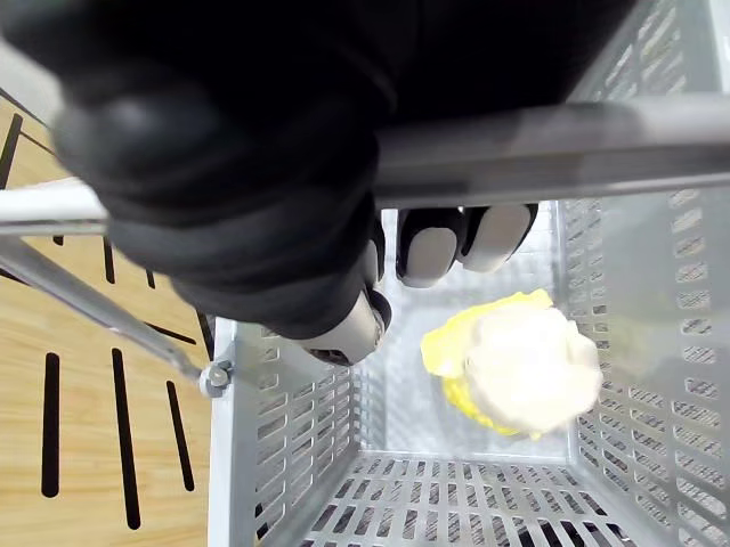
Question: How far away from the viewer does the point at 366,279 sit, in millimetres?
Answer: 84 millimetres

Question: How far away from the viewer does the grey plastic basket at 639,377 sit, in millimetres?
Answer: 194 millimetres

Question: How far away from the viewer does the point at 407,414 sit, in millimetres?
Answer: 335 millimetres

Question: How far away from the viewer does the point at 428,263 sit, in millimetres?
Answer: 97 millimetres

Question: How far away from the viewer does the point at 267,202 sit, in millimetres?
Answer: 50 millimetres

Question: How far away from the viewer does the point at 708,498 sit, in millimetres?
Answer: 147 millimetres

